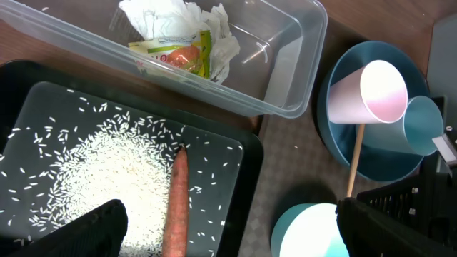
Q: Which side of the photo is the light-blue cup @ (394, 139) not on, left or right?
A: Left
Q: If the pink cup @ (353, 109) were moved halfway toward the carrot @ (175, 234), would it then be right of the carrot in the camera's view?
A: Yes
Q: If the arm swaps the places of the carrot and the pink cup @ (353, 109), which way does the carrot travel in the image, right or left?
A: Right
Q: If you read the photo like a line of Hebrew text, does the light-blue cup @ (394, 139) come after or before the middle?
A: Before
